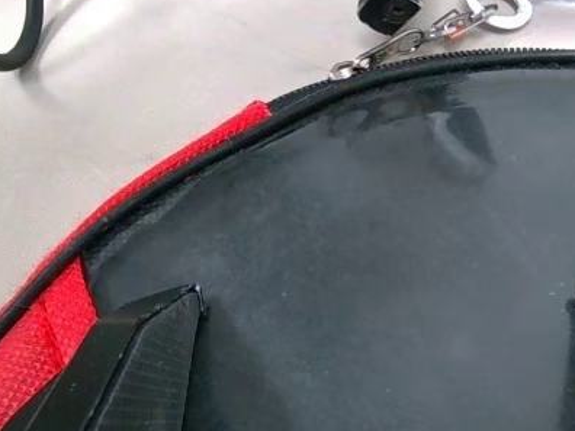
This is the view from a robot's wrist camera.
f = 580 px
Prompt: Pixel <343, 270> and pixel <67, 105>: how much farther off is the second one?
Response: I'd say 1.8 in.

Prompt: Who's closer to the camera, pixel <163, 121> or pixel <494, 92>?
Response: pixel <494, 92>

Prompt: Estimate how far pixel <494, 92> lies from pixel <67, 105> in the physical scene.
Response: Straight line: 4.2 in.

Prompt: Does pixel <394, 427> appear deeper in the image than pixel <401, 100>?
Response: No

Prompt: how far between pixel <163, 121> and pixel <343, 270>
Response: It comes to 2.6 in.

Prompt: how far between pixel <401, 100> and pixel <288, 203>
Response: I'd say 1.4 in.

